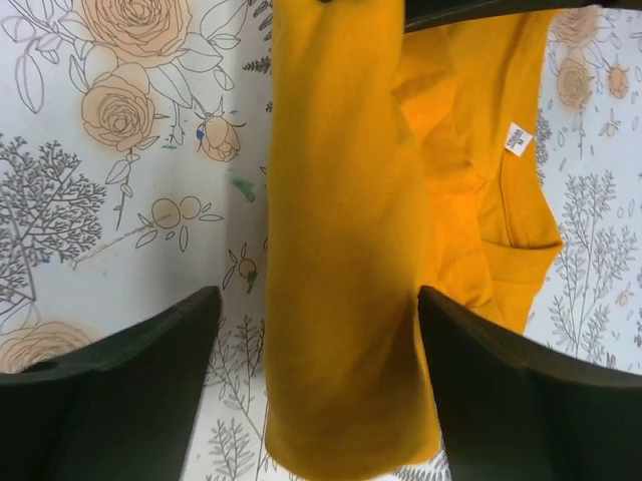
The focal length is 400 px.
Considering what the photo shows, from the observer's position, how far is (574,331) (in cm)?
25.8

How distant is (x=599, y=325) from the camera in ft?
0.873

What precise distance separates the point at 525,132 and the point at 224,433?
21.9 cm

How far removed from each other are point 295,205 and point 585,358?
25.1 centimetres

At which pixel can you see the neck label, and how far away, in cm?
(517, 138), 21.3 cm

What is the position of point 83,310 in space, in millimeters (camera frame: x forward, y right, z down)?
(158, -96, 26)

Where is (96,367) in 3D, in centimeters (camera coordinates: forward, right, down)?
(7.3, -4.2, 2.3)

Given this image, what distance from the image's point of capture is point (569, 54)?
23.2 cm

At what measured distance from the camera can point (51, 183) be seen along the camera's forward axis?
15.0cm

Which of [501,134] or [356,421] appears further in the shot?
[501,134]

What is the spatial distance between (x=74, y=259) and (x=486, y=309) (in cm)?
19.6

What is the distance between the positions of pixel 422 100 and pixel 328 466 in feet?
0.529

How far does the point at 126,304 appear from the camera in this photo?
0.164 meters

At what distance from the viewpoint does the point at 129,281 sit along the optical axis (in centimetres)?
16.3

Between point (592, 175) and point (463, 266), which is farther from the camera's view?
point (592, 175)

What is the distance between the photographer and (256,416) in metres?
0.189

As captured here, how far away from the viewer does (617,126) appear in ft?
0.826

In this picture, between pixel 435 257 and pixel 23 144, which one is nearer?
pixel 23 144
